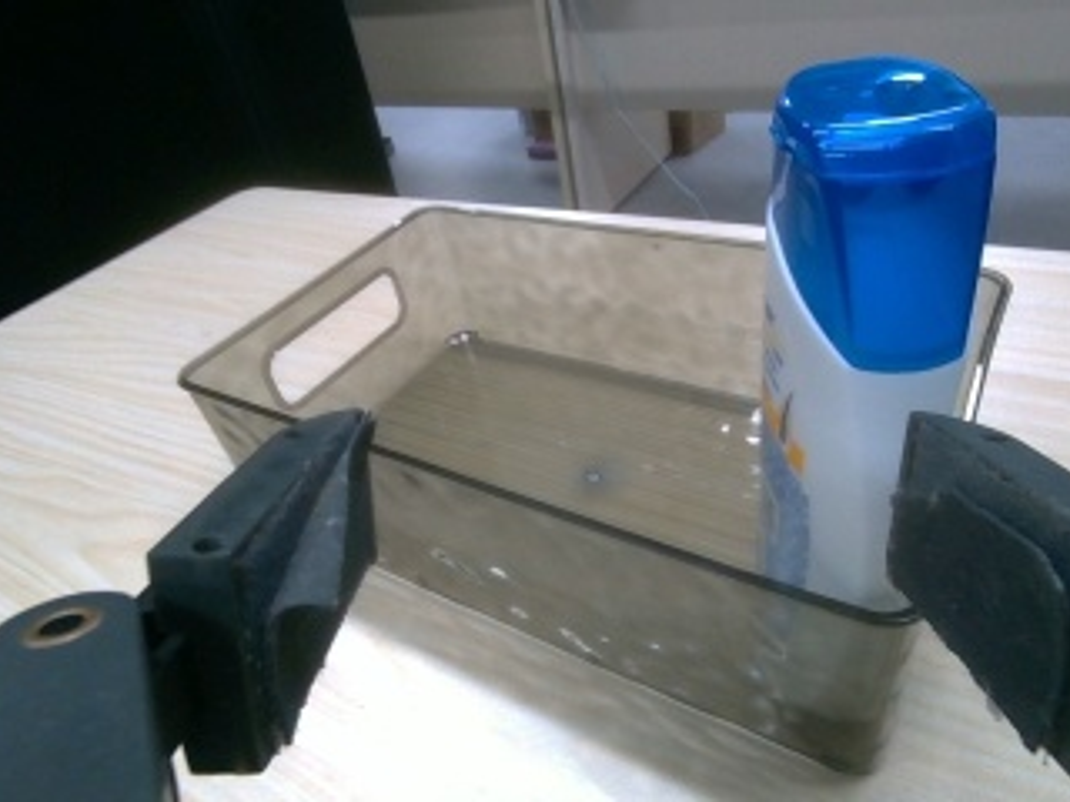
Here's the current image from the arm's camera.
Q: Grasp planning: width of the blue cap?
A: 3.4 cm.
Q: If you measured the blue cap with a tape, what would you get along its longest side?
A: 5.8 cm.
